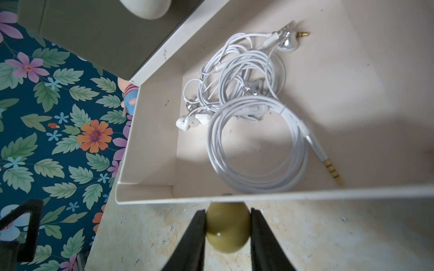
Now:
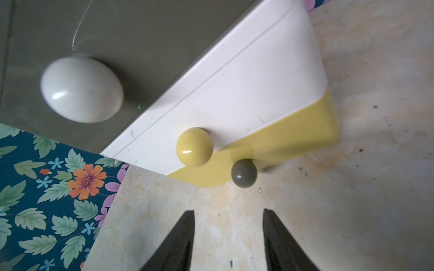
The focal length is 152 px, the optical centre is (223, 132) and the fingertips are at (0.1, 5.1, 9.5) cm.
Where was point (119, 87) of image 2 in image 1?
out of view
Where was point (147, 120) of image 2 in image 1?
[182, 36]
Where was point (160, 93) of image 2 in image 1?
[199, 1]
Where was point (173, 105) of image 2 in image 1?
[206, 19]
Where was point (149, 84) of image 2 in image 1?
out of view
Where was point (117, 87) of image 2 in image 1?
out of view
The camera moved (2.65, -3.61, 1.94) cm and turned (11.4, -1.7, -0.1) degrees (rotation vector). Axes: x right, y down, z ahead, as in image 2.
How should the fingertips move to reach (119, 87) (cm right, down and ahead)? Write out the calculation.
Match in image 1: out of view, so can't triangulate
Depth: about 7.8 cm
Right of the camera: about -5.4 cm
Down from the camera: about -2.1 cm
From the fingertips = (right, down, depth) - fingertips = (-5.4, -2.1, 7.8) - (0.1, 5.1, 9.5) = (-5.5, -7.2, -1.7) cm
Between the fingers? no
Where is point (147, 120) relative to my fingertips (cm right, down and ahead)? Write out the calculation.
Match in image 1: (182, 36)
Lens distortion: small, but non-square pixels can throw off triangulation
Depth: about 10.8 cm
Right of the camera = (x - centre x) * depth / focal length = (147 - 223) * 10.8 / 152 = -5.4 cm
Down from the camera = (y - centre y) * depth / focal length = (120 - 132) * 10.8 / 152 = -0.9 cm
From the fingertips = (right, down, depth) - fingertips = (-5.4, -0.9, 10.8) - (0.1, 5.1, 9.5) = (-5.5, -6.0, 1.3) cm
Between the fingers? no
